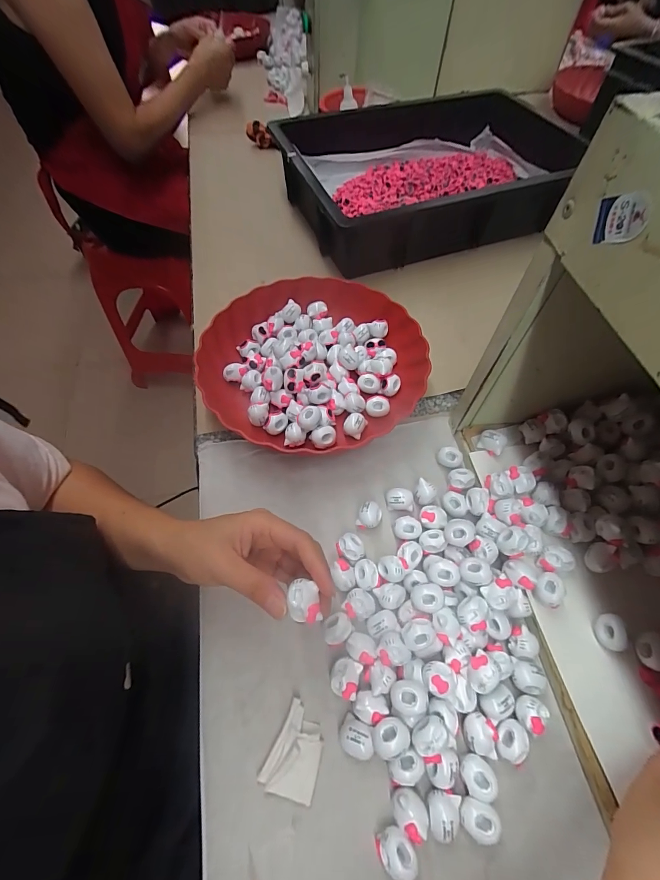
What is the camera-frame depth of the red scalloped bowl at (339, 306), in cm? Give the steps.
Opposite edges: (194, 365), (431, 365)
Physical size across the view ≈ 27.0 cm
Apparent size = 431 - 194 = 237 px
Focal length ≈ 370 px
Depth = focal length × physical size / apparent size = 370 × 27.0 / 237 = 42.2 cm
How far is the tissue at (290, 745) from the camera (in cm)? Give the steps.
Opposite edges: (299, 698), (266, 793)
Physical size across the view ≈ 7.2 cm
Apparent size = √((299 - 266)² + (793 - 698)²) = 101 px
Depth = focal length × physical size / apparent size = 370 × 7.2 / 101 = 26.4 cm
